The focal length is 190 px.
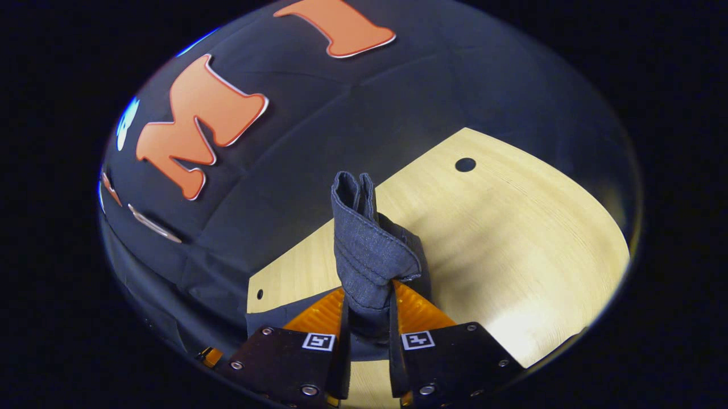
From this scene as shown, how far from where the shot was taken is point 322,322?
85 mm

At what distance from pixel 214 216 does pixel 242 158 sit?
248 mm

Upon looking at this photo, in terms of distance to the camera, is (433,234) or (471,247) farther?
(433,234)

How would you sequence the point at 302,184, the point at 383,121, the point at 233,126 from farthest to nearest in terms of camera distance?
the point at 302,184, the point at 383,121, the point at 233,126

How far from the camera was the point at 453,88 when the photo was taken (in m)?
0.346

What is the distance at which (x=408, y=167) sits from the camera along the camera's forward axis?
537 millimetres

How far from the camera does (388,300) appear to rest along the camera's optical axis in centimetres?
11.9

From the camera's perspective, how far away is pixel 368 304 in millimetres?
114

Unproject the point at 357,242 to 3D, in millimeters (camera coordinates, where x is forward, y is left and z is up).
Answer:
(143, 6, -30)

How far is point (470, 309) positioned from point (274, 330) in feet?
0.939

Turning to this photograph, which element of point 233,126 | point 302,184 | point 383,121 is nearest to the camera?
point 233,126

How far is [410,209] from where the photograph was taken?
43.3 centimetres

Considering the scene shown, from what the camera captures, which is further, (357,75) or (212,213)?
(212,213)

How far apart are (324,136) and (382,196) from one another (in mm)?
255

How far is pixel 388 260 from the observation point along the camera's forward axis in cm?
13.3

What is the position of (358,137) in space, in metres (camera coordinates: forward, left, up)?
(0.400, 0.015, 0.194)

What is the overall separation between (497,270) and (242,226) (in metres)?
0.657

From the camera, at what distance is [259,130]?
0.980ft

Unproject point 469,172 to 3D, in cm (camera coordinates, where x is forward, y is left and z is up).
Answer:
(38.4, -25.5, 10.1)

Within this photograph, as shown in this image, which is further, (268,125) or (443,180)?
(443,180)

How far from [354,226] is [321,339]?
0.100 metres

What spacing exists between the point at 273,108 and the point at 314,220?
0.396 meters

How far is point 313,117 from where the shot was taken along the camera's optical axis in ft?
1.062
